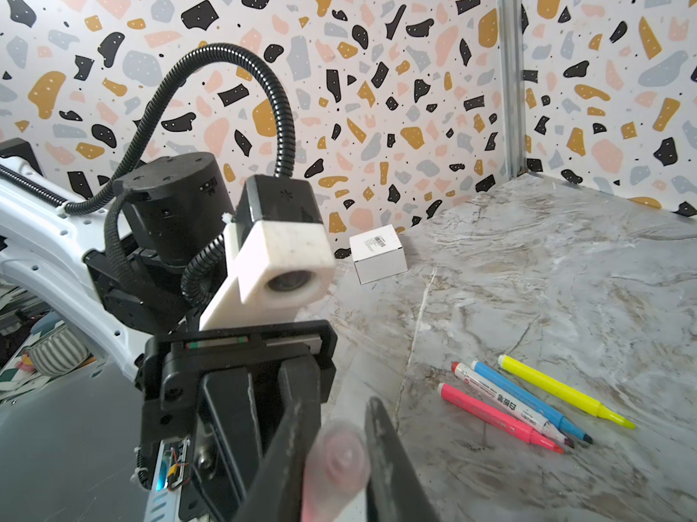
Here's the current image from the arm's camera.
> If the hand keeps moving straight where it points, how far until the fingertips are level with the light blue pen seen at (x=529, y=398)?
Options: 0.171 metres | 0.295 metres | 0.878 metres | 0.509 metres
0.171 metres
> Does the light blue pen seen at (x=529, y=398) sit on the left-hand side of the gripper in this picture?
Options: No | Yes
No
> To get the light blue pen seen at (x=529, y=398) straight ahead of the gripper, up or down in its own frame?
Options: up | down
down
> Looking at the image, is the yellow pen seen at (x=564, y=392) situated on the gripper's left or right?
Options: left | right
right
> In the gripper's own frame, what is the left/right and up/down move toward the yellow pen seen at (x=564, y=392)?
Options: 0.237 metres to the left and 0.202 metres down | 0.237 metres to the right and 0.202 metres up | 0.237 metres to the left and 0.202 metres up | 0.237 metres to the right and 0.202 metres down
0.237 metres to the right and 0.202 metres down
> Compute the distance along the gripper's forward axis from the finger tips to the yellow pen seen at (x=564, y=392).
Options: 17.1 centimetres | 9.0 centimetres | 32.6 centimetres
17.1 centimetres
